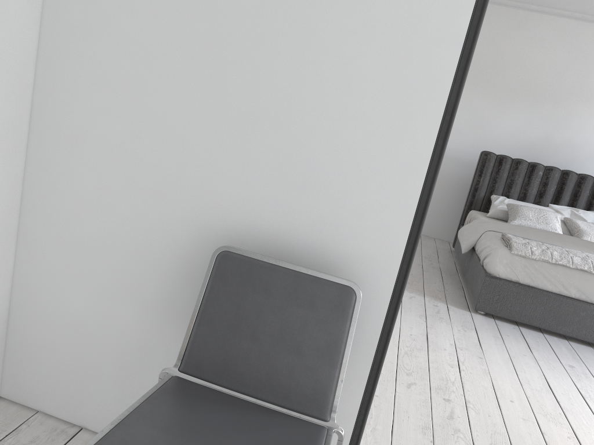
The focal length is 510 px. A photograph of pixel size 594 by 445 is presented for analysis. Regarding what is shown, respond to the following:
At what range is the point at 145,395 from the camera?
1.26 m

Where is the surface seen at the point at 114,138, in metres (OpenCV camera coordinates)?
(-0.54, -0.24, 1.54)

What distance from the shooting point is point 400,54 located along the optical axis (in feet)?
4.33

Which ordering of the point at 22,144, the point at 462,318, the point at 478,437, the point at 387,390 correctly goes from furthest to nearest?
1. the point at 462,318
2. the point at 387,390
3. the point at 478,437
4. the point at 22,144

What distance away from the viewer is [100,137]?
155 centimetres

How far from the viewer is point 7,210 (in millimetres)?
1598

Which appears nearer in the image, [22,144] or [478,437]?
[22,144]

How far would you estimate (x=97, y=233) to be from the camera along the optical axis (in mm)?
1605

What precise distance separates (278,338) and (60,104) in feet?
3.15

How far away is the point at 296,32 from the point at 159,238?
0.72 metres

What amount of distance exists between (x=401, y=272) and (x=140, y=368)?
893 mm

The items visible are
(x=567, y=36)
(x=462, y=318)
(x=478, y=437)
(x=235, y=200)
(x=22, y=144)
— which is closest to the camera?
(x=235, y=200)

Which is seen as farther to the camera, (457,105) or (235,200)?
(235,200)

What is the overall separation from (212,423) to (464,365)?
2082 millimetres

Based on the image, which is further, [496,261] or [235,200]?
[496,261]

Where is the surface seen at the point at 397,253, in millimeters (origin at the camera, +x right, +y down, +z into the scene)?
(274, 90, 1409)

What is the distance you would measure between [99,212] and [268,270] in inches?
23.6

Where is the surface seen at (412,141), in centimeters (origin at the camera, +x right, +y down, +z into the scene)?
(30, -21, 135)

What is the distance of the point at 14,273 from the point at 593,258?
371 cm

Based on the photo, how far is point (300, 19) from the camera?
4.46 ft

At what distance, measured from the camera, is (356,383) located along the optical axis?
59.1 inches

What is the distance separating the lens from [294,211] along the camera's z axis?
1.45m

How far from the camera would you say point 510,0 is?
221 inches
